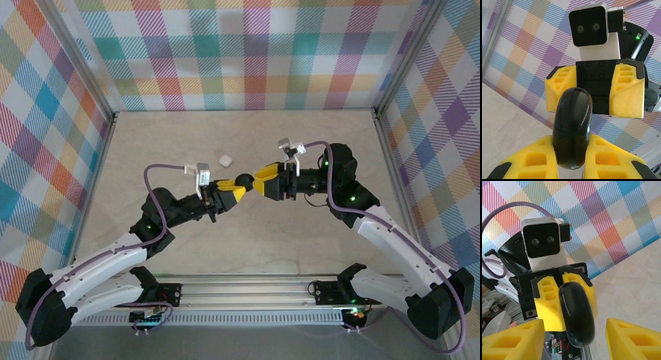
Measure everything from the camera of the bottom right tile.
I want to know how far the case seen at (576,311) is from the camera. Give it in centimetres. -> About 10.1 centimetres.
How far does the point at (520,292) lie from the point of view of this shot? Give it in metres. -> That's 0.191 metres.
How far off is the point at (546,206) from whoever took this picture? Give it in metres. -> Approximately 0.636 metres.
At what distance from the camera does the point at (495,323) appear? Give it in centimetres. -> I'd estimate 91.6 centimetres.
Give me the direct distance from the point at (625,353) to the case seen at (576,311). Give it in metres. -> Straight line: 0.045 metres.
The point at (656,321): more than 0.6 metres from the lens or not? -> No.
